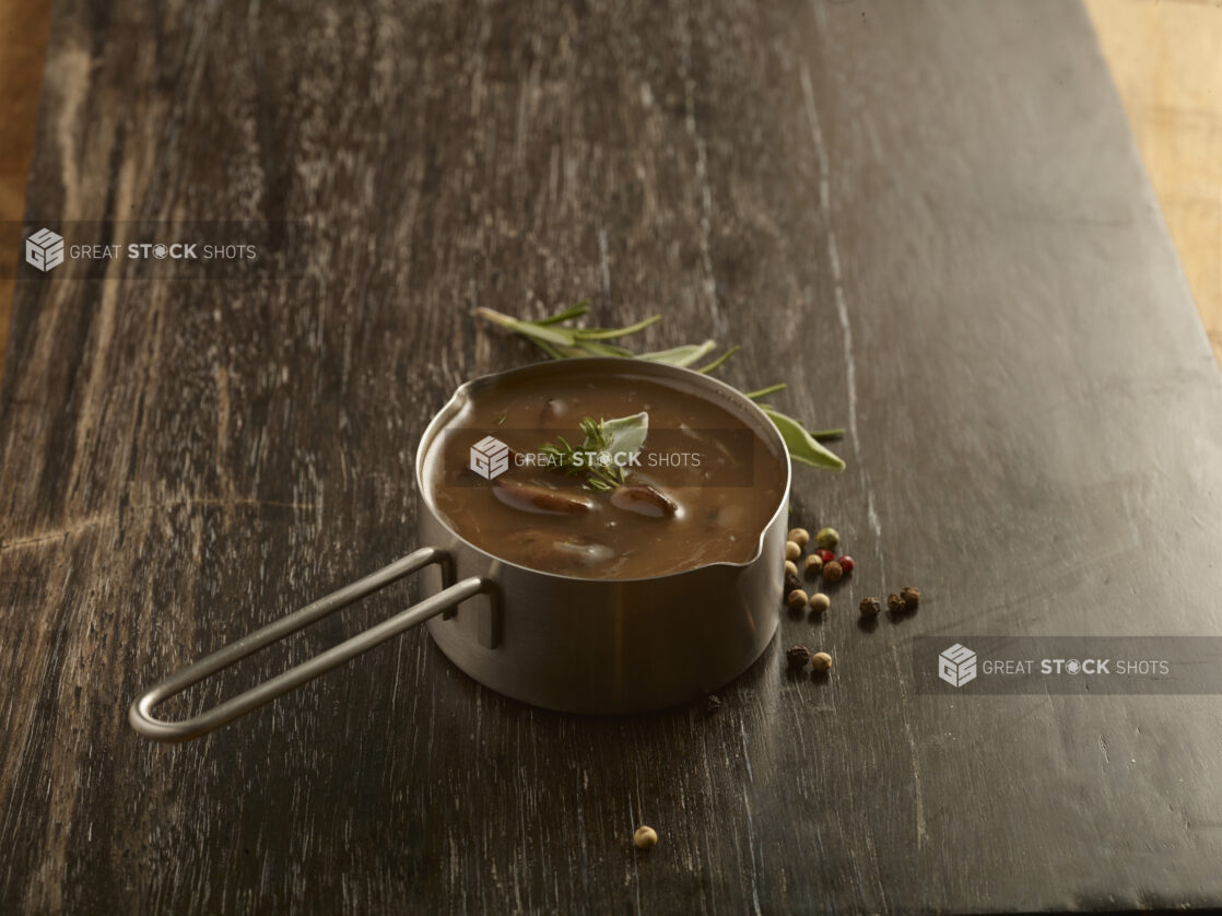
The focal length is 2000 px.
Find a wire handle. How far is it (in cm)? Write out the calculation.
Position in the image: (306, 667)
Edge pixels: (132, 726), (484, 579)
Apparent span = sqrt((484 - 132)^2 + (726 - 579)^2) = 381 px
True span ≈ 8.3 cm
Depth = focal length * true span / apparent span = 2000 * 8.3 / 381 = 43.6 cm
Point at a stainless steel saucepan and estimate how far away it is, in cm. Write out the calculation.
Position in the image: (544, 608)
Edge pixels: (133, 706), (784, 554)
Apparent span = sqrt((784 - 133)^2 + (706 - 554)^2) = 669 px
True span ≈ 15.6 cm
Depth = focal length * true span / apparent span = 2000 * 15.6 / 669 = 46.6 cm
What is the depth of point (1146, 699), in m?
0.49
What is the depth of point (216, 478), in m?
0.55
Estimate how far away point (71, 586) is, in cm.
51.6
